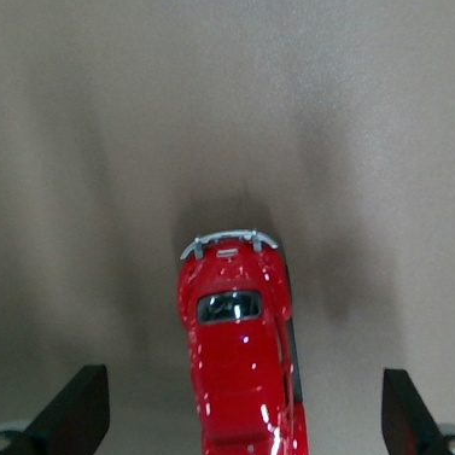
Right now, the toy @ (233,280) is 3.6 centimeters from the gripper tips.
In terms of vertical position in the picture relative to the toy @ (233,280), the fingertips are further down.
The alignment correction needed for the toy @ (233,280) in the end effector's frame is 0.6 centimeters to the left and 3.3 centimeters up.
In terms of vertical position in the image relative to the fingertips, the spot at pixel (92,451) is further down.
